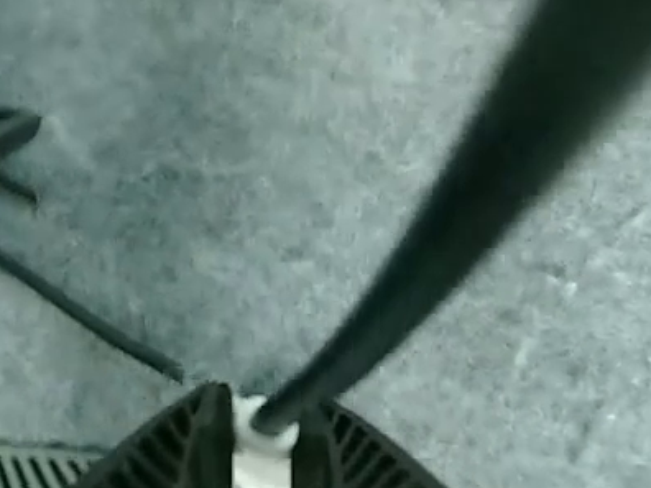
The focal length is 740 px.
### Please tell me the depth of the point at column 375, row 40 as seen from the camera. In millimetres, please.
about 261mm

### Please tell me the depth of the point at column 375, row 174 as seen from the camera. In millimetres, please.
about 249mm

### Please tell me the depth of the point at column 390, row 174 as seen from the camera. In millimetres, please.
about 249mm

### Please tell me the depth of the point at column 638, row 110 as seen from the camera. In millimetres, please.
about 251mm

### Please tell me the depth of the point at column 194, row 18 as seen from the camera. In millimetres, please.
about 265mm

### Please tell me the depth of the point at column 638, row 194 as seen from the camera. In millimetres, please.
about 244mm

